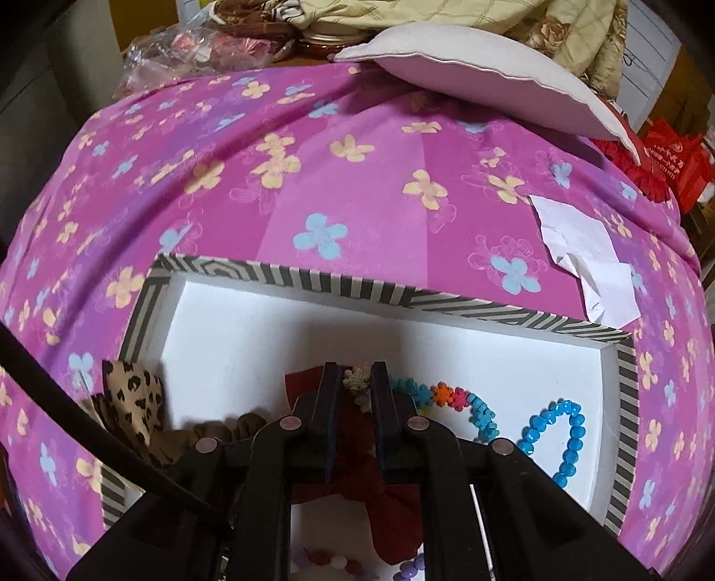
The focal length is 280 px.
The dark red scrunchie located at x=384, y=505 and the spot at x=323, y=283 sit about 11 centimetres from each other.
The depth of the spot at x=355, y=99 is 27 centimetres.
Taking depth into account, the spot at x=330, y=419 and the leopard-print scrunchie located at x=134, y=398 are 11 centimetres apart.
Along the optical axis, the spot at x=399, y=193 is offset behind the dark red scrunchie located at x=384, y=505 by 10 centimetres.
